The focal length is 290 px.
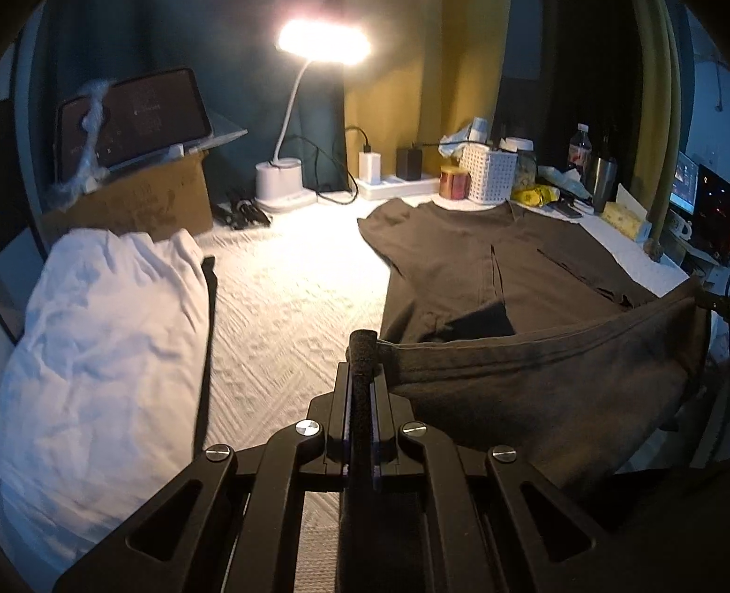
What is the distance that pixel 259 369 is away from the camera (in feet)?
0.69

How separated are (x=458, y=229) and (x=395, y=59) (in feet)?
1.12

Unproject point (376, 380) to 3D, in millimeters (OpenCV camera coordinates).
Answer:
(4, 31, 104)

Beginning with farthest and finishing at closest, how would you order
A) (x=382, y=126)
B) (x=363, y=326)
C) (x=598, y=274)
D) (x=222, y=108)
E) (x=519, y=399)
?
1. (x=382, y=126)
2. (x=222, y=108)
3. (x=598, y=274)
4. (x=363, y=326)
5. (x=519, y=399)

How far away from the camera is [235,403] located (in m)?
0.18

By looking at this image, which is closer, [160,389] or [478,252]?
[160,389]

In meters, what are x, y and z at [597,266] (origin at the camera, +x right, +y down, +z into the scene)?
(0.373, -0.048, 0.346)

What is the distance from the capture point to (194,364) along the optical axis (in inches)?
7.47

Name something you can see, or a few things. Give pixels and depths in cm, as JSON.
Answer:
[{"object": "brown shirt", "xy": [541, 382], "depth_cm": 14.4}]

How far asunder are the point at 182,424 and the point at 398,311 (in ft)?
0.66

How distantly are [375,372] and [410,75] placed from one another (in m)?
0.54

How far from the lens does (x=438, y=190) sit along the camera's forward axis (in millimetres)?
564

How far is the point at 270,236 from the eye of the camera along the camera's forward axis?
37.7 centimetres

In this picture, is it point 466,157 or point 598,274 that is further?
point 466,157

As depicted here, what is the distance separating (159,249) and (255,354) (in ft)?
0.66

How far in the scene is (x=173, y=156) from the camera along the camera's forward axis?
28.4 cm

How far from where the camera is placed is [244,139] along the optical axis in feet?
1.38

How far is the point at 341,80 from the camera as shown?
0.41 metres
